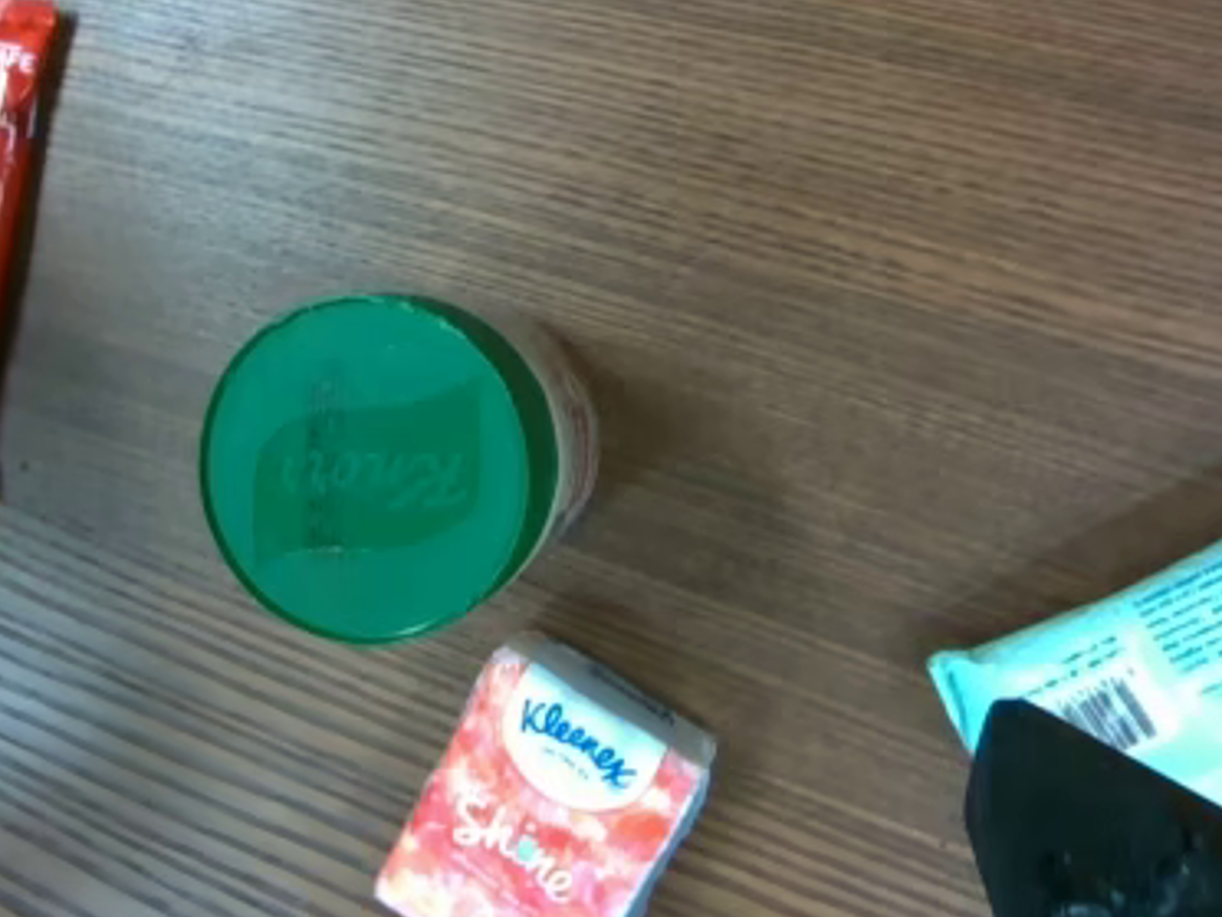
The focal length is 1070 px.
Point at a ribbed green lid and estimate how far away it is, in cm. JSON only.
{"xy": [382, 461], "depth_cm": 19.6}
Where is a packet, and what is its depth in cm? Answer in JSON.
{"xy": [1, 27], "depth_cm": 30.7}
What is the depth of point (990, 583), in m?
0.243
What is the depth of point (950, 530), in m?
0.245
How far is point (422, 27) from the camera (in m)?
0.279
